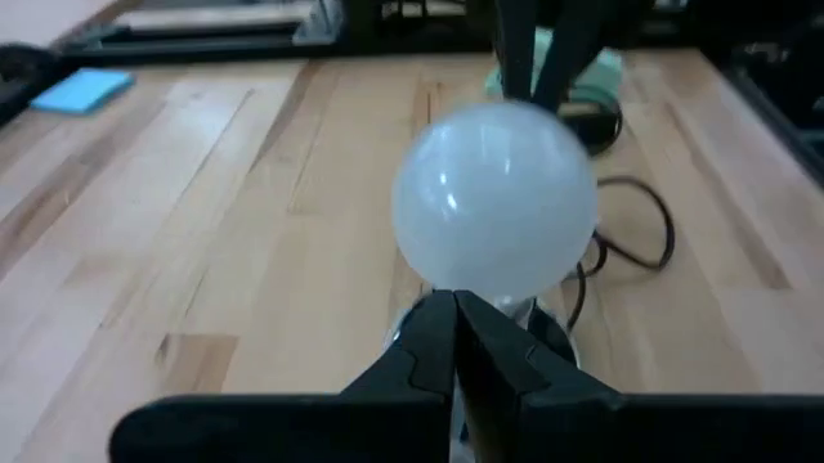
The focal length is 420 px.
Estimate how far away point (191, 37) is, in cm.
51.0
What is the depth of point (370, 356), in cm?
22.9
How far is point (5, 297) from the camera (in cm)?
27.1
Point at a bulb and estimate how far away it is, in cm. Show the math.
Position in the image: (496, 205)
Edge pixels: (400, 170), (592, 229)
Span in pixels = √((592 − 400)² + (229 − 170)²) = 201 px
Actual span ≈ 6.1 cm
Distance = focal length × actual span ÷ span in pixels = 420 × 6.1 ÷ 201 = 12.7 cm
